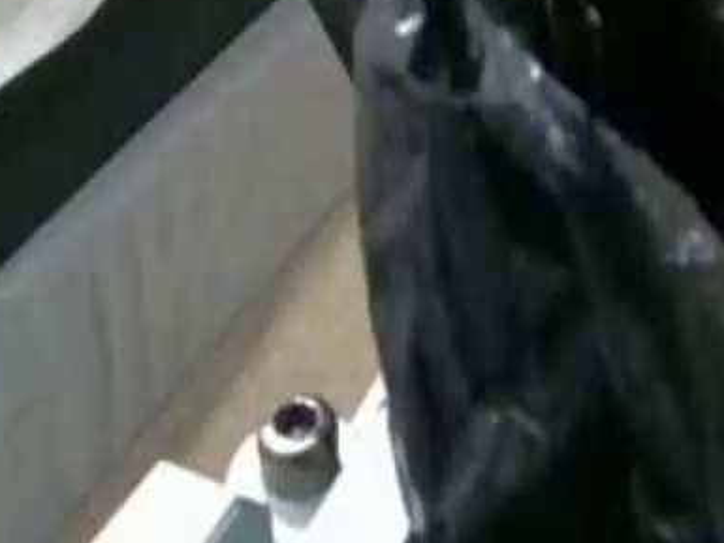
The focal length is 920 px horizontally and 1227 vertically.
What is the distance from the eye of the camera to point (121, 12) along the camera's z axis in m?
0.561

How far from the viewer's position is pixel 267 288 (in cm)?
77.5

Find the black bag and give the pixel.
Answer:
[713,57]

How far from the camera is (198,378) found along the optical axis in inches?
28.32

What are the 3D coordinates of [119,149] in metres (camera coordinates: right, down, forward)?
(-0.147, -0.058, 0.589)

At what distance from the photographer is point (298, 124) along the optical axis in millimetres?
748

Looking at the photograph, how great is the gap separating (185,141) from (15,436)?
0.565 ft

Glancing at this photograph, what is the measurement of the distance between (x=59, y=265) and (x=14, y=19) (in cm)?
14.2

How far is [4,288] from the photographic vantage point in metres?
0.520

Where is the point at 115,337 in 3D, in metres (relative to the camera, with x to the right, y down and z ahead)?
(-0.152, 0.030, 0.611)

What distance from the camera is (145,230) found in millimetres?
611

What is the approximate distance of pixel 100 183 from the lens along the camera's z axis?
0.575 m

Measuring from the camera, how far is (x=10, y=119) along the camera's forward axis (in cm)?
50.1
